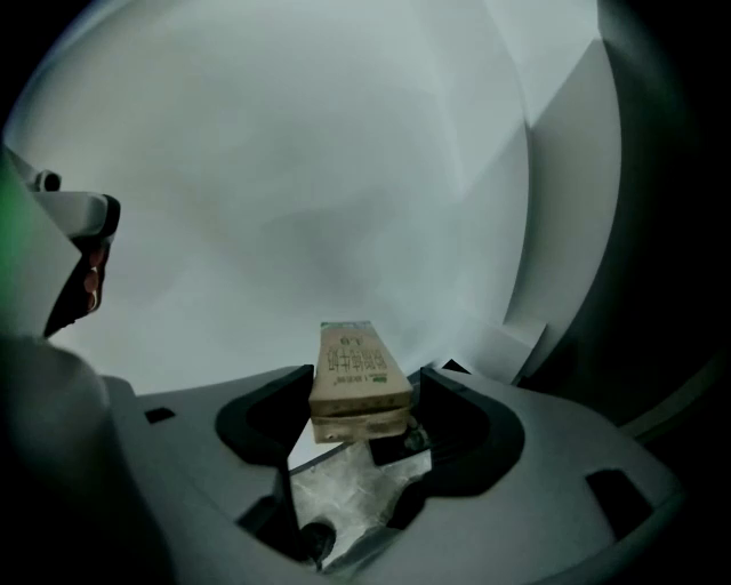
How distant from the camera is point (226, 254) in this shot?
18.4 cm

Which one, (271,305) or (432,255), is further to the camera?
(432,255)

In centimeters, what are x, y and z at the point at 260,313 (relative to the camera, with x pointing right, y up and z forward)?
(-16.0, -4.0, 23.6)

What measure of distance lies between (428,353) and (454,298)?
21.5cm

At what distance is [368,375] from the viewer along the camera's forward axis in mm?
84

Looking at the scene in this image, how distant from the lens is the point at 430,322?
0.478m

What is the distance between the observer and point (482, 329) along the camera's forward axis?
47.0 cm

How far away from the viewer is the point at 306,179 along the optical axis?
199mm

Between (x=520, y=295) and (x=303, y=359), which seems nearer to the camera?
(x=303, y=359)

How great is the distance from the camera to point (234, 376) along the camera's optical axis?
242 millimetres

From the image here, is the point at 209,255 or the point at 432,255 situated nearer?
the point at 209,255

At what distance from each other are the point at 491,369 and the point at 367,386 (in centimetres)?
66.2

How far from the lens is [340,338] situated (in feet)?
0.364

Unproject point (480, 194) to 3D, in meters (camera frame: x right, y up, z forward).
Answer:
(0.240, 0.195, 0.299)

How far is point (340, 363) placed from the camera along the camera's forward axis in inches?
3.63

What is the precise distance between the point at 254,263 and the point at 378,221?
200mm

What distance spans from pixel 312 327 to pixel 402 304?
0.204 meters

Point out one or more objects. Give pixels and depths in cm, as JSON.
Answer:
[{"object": "tan carton", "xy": [356, 377], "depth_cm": 8.2}]
